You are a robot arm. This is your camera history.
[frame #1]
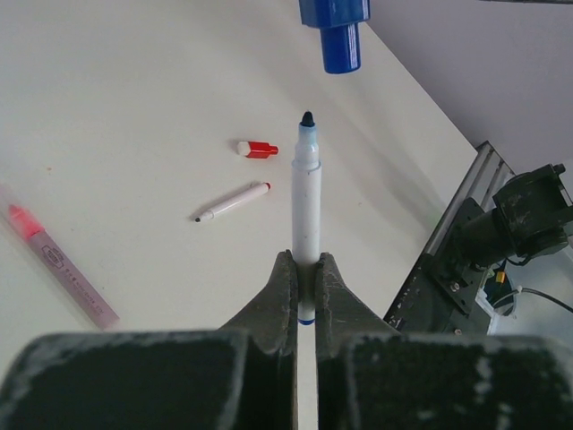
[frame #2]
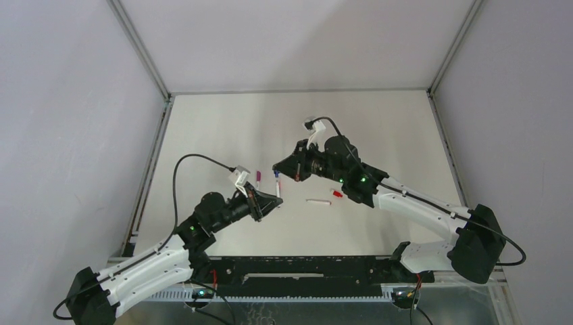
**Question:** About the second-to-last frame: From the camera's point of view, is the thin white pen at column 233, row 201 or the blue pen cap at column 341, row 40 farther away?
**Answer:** thin white pen

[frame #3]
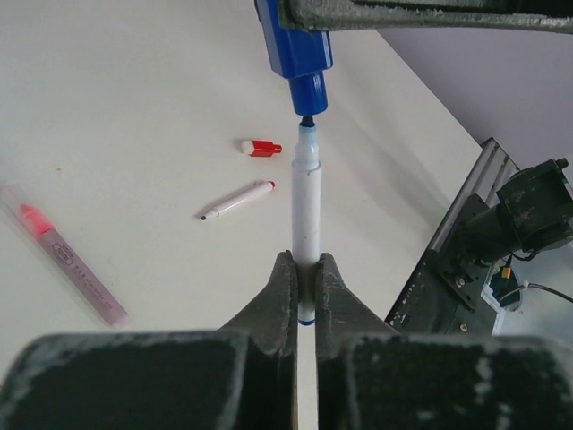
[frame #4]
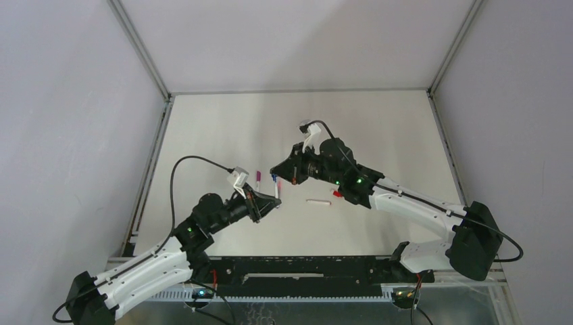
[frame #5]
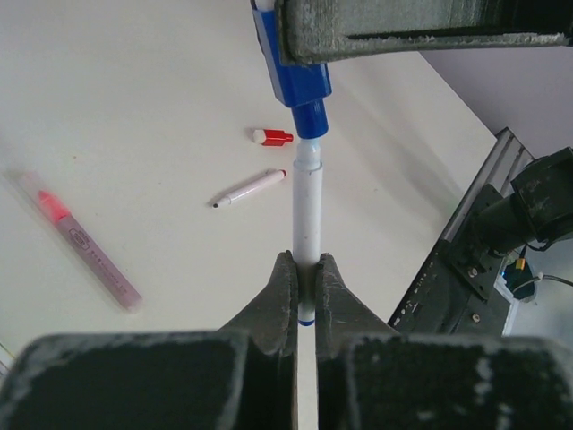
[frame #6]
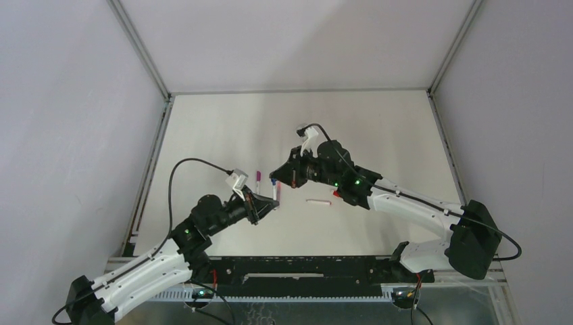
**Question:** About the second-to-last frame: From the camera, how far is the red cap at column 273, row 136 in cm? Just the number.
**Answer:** 39.0

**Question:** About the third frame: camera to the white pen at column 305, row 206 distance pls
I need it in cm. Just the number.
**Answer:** 11.3

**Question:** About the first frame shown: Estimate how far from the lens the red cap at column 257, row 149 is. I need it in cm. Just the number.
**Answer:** 38.5

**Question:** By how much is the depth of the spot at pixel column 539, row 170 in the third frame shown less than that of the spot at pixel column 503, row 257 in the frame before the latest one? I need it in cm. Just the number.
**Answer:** 8.3

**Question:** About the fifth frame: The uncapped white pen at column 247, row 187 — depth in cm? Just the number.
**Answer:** 35.7

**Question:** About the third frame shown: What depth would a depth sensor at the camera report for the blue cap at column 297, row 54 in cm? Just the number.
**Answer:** 8.9

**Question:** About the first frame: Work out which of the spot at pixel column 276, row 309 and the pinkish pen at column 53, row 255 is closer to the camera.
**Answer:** spot at pixel column 276, row 309

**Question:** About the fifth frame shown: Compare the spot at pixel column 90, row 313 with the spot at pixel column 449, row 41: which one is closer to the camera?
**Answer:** spot at pixel column 449, row 41

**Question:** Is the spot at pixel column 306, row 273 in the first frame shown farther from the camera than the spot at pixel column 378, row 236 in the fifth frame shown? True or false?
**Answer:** false

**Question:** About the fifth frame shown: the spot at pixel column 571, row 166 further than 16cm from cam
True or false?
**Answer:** true

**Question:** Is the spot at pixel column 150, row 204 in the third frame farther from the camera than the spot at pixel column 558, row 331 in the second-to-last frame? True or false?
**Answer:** false

